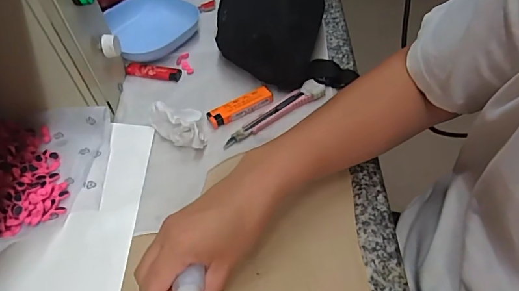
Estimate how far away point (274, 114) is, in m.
0.47
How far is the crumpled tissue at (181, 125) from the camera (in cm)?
45.8
